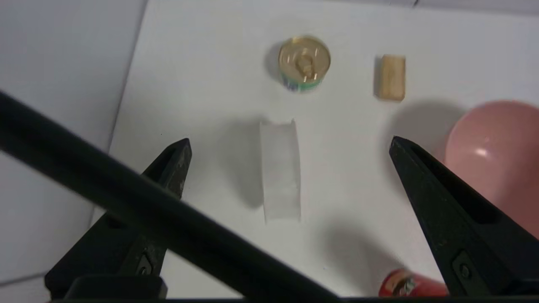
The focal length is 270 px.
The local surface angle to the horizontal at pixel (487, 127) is 68 deg.
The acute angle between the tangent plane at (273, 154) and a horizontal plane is 8 deg.
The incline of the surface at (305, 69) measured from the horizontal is 4 deg.
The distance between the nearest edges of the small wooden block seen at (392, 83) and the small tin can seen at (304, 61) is 7.1 centimetres.
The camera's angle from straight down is 16 deg.
